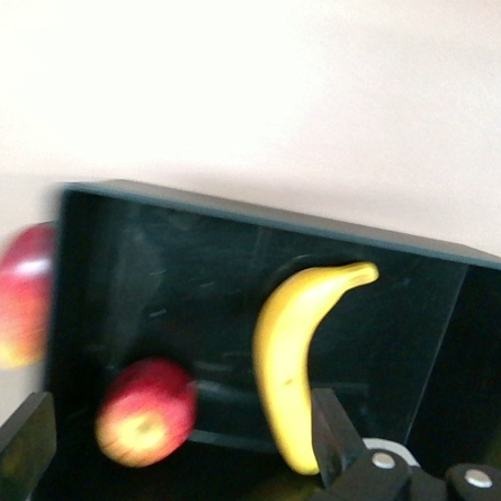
Euclidean distance, fingertips → the red apple at x=148, y=410 in millimetres?
=> 177
Identify whether the banana at x=291, y=315 is left or right of the gripper in the image.
=> right
Advance the TCP 300 mm along its approach direction: would it remain short of the banana at x=291, y=315? Reply YES or NO.
=> NO
